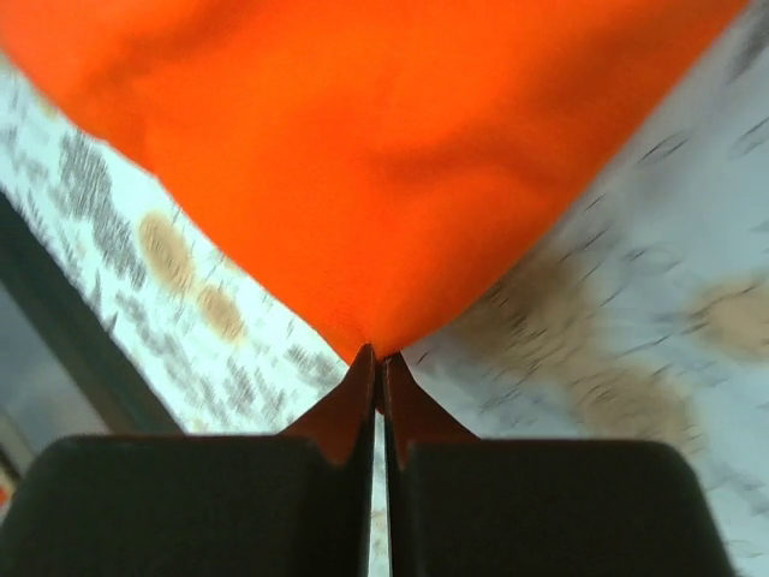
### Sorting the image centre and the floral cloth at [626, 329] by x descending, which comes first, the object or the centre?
the object

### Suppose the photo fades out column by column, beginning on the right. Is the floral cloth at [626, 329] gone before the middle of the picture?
yes

